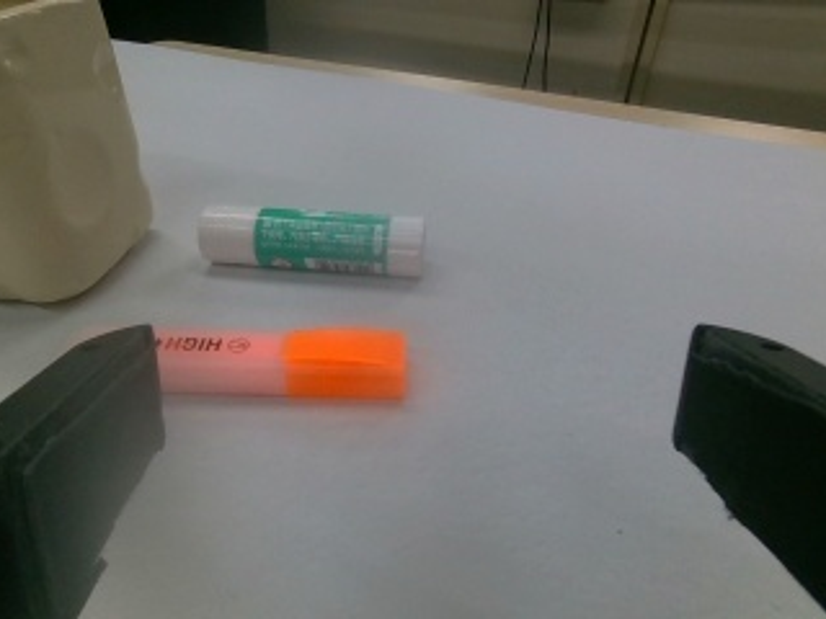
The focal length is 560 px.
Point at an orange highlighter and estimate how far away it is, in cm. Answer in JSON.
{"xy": [316, 362], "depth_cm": 18.1}
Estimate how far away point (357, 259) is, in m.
0.232
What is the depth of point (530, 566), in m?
0.141
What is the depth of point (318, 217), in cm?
23.5
